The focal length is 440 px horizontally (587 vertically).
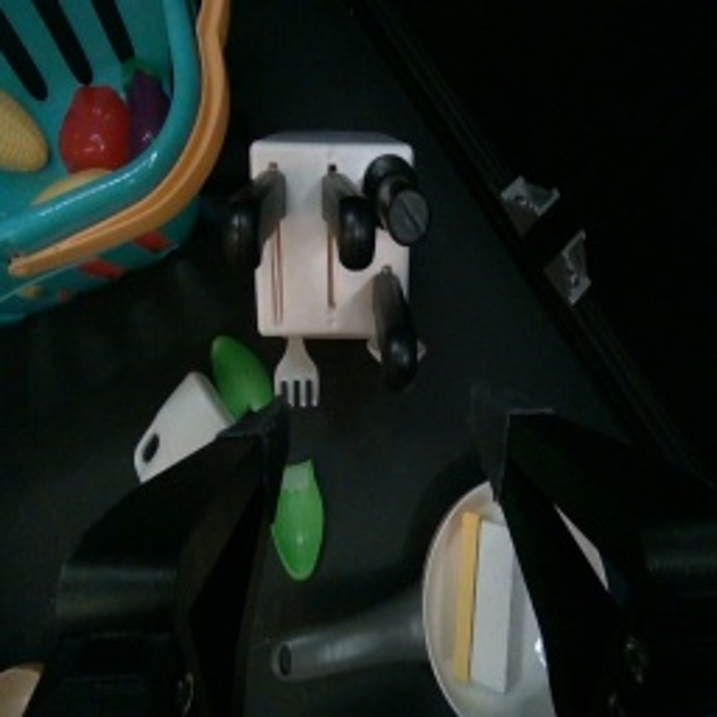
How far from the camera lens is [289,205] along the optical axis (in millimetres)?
190

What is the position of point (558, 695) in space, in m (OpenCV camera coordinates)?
(0.046, 0.059, 0.101)

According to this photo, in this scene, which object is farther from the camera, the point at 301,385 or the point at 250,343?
the point at 250,343

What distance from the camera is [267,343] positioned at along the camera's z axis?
30.9cm

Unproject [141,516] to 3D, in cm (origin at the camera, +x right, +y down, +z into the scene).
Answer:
(-4.0, 2.2, 8.0)

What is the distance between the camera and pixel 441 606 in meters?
0.27

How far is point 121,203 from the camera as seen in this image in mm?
185

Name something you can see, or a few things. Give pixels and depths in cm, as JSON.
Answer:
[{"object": "green fork", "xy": [301, 530], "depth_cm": 28.0}, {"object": "white knife block", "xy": [317, 247], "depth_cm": 19.5}]

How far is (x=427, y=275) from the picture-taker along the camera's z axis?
1.056 feet

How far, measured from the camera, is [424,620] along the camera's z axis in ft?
0.84

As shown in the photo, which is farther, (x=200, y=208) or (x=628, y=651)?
(x=200, y=208)

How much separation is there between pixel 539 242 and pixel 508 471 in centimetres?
20.5

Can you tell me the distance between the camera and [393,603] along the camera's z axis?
0.860 ft

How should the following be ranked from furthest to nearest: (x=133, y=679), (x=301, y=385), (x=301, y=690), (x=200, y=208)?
(x=200, y=208), (x=301, y=690), (x=301, y=385), (x=133, y=679)

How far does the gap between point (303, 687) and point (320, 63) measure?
33.8 centimetres

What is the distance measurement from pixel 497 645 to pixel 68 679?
24.0cm

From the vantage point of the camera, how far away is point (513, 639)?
258mm

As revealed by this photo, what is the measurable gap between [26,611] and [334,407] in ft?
0.72
